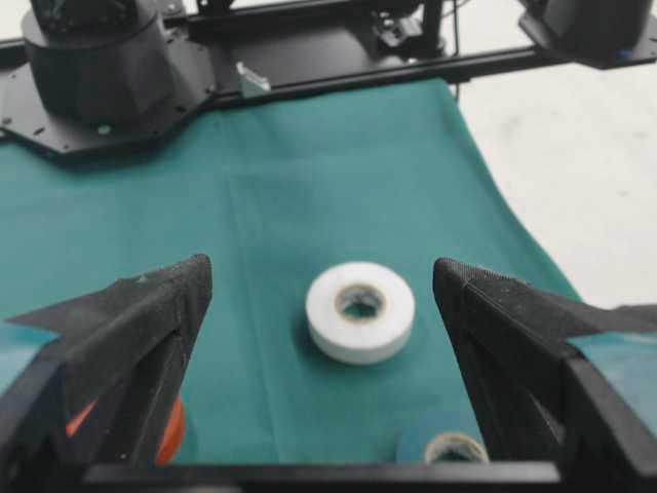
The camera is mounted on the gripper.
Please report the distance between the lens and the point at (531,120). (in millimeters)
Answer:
I'd estimate 1959 mm.
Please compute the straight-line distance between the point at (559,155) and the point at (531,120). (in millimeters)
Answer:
That's roughly 174 mm.
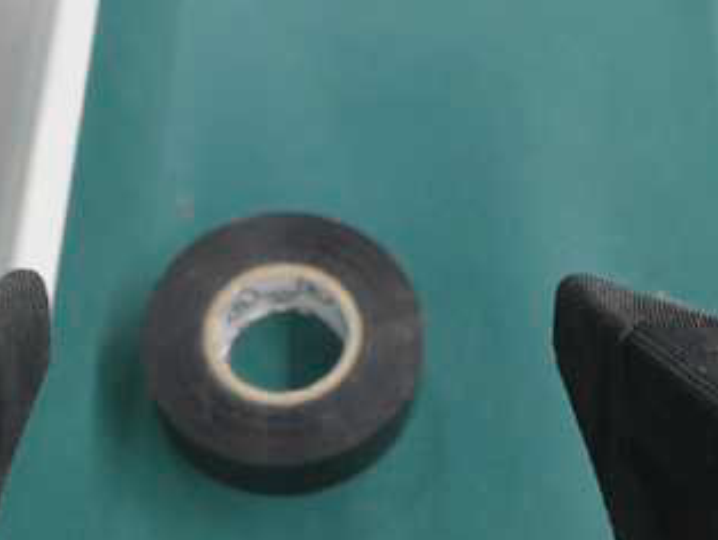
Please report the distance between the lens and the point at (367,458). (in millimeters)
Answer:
I'd estimate 334 mm.
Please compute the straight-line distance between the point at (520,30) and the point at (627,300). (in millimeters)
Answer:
That's roughly 266 mm.
